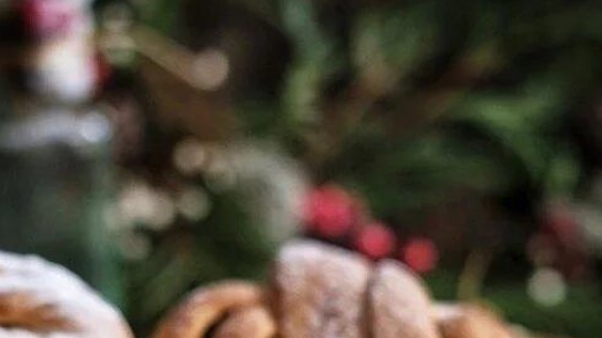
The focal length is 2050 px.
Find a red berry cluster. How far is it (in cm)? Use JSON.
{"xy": [362, 228], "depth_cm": 72.4}
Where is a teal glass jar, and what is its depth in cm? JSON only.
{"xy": [36, 190], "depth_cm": 73.0}
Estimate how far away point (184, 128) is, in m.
0.831
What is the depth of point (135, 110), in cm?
82.4
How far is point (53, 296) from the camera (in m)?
0.551
